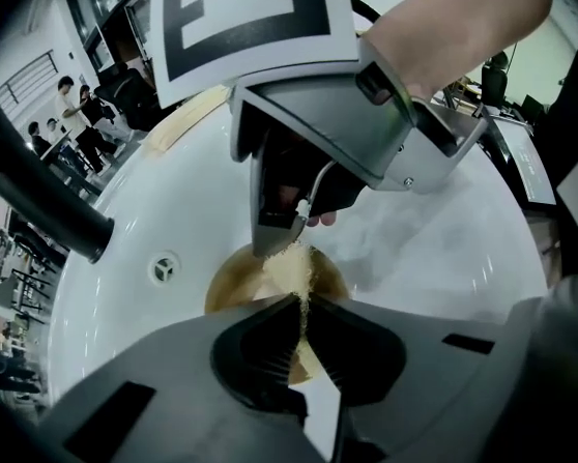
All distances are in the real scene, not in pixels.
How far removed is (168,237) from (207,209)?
44 mm

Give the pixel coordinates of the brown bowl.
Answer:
[226, 286]

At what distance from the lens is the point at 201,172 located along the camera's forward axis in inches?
5.63

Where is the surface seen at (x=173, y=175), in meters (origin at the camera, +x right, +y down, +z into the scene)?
(-0.121, -0.056, 0.138)

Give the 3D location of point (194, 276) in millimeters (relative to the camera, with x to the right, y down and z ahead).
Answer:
(-76, 37, 116)

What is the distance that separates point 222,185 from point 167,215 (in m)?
0.059

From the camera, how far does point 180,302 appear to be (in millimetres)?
106

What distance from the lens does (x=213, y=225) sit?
0.129 metres

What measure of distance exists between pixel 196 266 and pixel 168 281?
28mm

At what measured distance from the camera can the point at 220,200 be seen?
0.446ft

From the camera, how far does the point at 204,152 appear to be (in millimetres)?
152

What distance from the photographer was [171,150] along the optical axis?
149 millimetres

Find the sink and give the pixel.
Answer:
(439, 256)

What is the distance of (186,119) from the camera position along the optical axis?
16.7 centimetres

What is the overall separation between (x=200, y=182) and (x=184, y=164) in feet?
0.119

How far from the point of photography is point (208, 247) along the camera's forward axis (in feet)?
0.408
